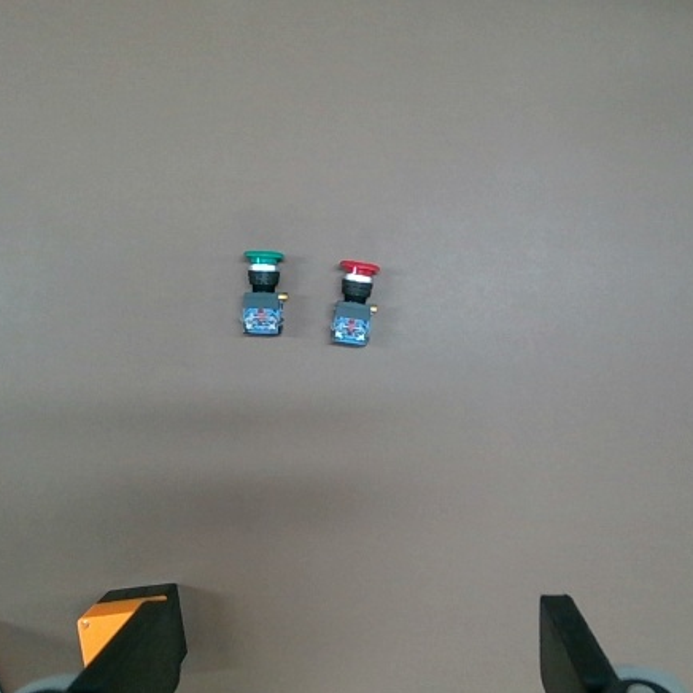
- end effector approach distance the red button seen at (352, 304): 0.43 m.
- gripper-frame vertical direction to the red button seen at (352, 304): Up.
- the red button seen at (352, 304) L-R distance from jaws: 0.03 m to the left.
